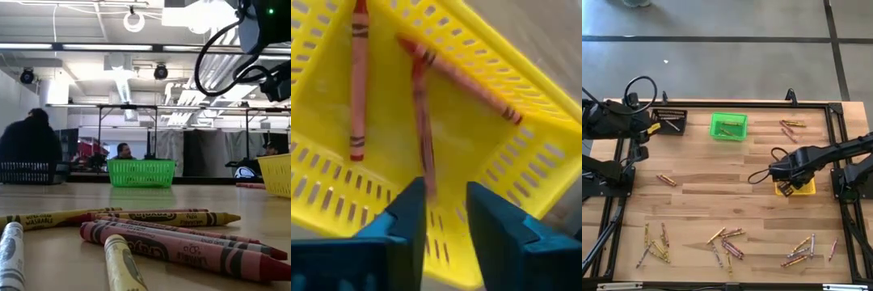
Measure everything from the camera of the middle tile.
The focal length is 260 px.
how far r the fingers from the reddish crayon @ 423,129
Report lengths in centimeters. approx 6.3 cm
